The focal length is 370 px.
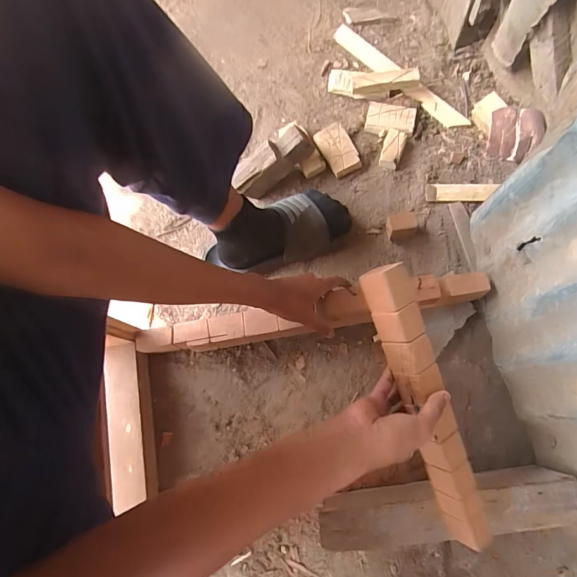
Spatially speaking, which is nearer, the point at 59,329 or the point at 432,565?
the point at 59,329

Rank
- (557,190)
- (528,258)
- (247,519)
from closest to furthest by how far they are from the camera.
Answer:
1. (247,519)
2. (557,190)
3. (528,258)

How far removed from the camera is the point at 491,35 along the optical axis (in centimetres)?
72.1

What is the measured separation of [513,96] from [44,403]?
0.894 m

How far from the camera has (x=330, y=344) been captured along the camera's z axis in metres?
0.641

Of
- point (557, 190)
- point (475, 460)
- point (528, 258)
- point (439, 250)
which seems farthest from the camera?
point (439, 250)

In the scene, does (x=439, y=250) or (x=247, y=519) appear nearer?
(x=247, y=519)

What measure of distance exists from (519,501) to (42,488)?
53.3cm

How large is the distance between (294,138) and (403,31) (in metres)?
0.364

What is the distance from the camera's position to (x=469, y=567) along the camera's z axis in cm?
52.5

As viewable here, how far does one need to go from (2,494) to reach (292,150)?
0.575 metres

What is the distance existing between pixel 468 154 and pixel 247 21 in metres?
0.550

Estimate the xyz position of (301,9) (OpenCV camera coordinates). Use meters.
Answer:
(0.036, -0.586, 0.855)

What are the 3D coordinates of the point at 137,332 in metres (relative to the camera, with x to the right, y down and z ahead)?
(-0.235, 0.074, 0.617)

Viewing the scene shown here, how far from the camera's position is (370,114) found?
74.8 centimetres

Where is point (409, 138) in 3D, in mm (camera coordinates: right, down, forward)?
(238, -285, 728)

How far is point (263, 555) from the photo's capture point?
552 millimetres

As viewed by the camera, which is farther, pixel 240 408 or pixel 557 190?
pixel 240 408

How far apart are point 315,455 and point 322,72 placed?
2.531ft

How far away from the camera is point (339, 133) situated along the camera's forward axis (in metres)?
0.733

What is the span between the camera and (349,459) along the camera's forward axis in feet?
0.958

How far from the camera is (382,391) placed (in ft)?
1.220

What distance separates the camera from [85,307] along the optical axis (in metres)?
0.405
